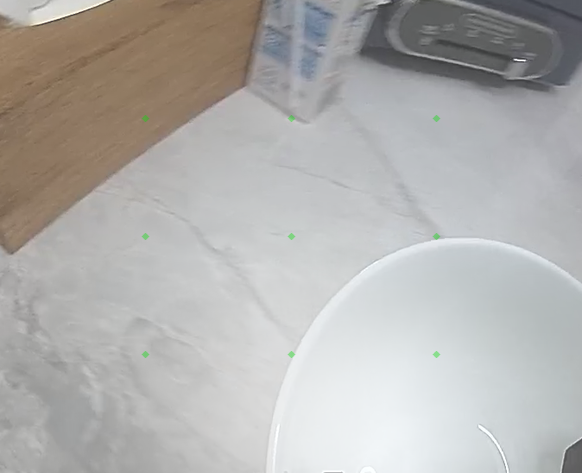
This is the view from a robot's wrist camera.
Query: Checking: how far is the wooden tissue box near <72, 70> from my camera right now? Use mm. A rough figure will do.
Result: Approx. 218 mm
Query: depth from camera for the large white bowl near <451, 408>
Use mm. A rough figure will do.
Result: Approx. 150 mm
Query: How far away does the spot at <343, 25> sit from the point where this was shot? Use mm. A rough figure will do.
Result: Approx. 289 mm
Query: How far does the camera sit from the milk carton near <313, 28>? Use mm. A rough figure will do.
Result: Approx. 298 mm
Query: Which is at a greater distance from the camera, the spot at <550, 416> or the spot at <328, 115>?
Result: The spot at <328, 115>
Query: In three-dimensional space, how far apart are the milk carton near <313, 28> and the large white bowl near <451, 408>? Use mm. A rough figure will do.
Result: Approx. 231 mm
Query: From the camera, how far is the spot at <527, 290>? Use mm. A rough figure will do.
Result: Approx. 138 mm
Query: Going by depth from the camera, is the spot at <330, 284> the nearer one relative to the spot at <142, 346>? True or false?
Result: False
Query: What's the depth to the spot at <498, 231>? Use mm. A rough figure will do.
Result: Approx. 340 mm
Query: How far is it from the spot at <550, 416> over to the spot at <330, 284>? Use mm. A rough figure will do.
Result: Approx. 153 mm
